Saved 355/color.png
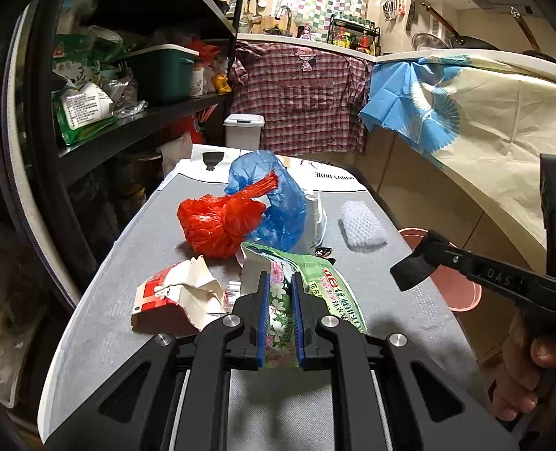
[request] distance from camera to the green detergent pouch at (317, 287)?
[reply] 12.9 cm
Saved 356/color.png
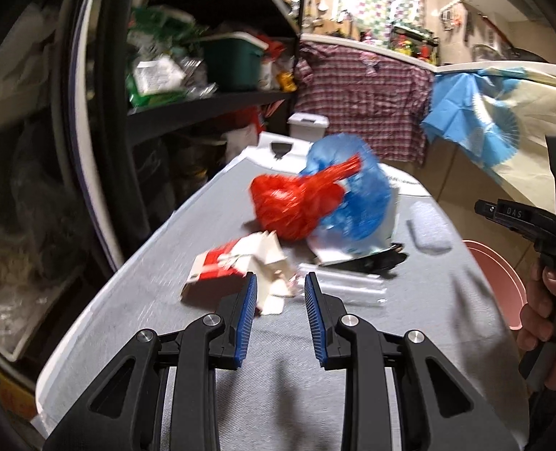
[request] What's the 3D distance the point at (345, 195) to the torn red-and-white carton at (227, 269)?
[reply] 15.1 cm
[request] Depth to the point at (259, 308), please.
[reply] 18.5 cm
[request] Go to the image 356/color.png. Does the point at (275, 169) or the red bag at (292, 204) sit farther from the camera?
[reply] the point at (275, 169)
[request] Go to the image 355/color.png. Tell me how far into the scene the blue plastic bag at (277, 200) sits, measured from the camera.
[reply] 24.5 cm
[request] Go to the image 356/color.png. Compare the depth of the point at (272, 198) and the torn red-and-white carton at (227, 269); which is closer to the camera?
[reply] the torn red-and-white carton at (227, 269)
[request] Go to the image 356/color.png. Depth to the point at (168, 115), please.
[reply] 24.8 cm
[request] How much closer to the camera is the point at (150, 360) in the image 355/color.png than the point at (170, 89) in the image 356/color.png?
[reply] 21.4 cm
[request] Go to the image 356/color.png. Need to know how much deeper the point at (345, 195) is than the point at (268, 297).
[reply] 4.1 cm
